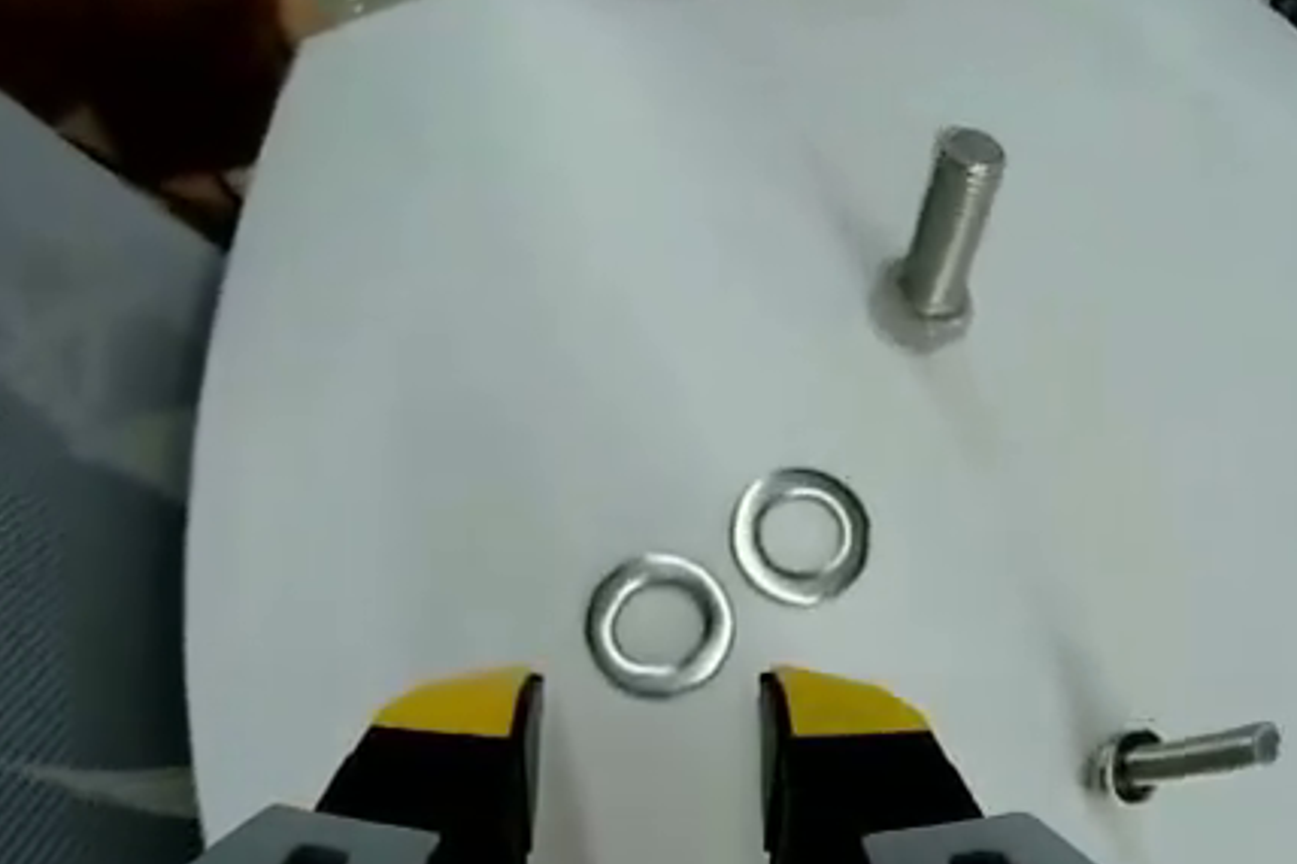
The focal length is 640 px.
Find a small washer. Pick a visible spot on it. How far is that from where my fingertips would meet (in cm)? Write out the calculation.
Where the fingertips would meet: at (645, 686), depth: about 12.5 cm
Small washer: at (653, 571), depth: about 15.8 cm
Forward = object depth - fingertip depth = 15.8 - 12.5 = 3.3 cm
Right of the fingertips: about 0.3 cm
Down from the fingertips: about -1.7 cm
Total distance = sqrt(forward^2 + right^2 + down^2) = sqrt(3.3^2 + 0.3^2 + (-1.7)^2) = 3.7 cm
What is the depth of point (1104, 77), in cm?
27.1
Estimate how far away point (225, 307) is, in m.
0.24
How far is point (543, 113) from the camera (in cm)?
27.9
